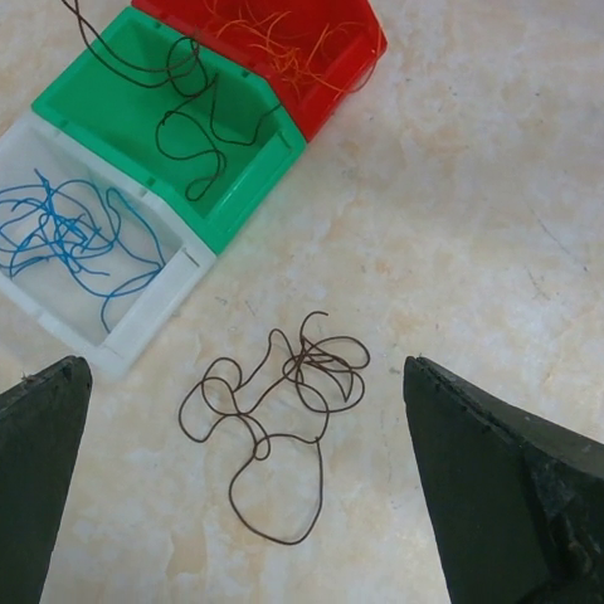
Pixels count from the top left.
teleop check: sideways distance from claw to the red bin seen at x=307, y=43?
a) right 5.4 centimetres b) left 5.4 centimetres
a)

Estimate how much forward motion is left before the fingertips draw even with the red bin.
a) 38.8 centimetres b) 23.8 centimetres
a)

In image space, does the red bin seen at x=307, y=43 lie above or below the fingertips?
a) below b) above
b)

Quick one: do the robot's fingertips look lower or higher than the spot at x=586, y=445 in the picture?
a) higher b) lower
a)

